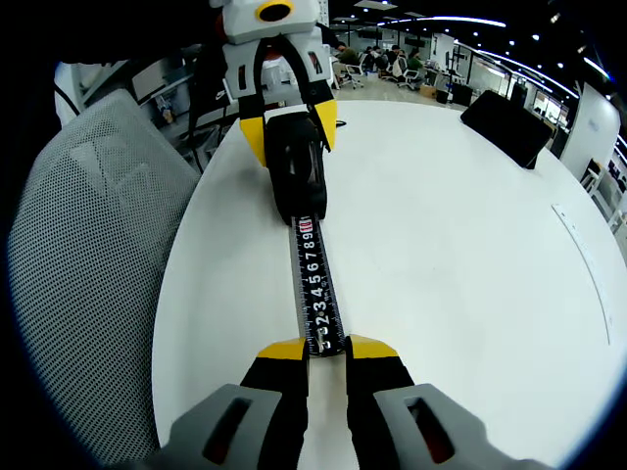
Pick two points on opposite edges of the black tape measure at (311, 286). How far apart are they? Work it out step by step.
Actual span ≈ 2.2 cm
Edge pixels: (299, 289), (331, 282)
Span in the image = √((331 − 299)² + (289 − 282)²) = 33 px
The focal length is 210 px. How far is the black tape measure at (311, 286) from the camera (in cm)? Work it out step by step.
Depth = focal length × actual span / span in the image = 210 × 2.2 / 33 = 14.0 cm
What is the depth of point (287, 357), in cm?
8.1
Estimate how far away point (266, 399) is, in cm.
5.1
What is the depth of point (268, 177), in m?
0.242
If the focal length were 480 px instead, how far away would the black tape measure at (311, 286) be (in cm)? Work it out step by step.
Depth = focal length × actual span / span in the image = 480 × 2.2 / 33 = 32.0 cm
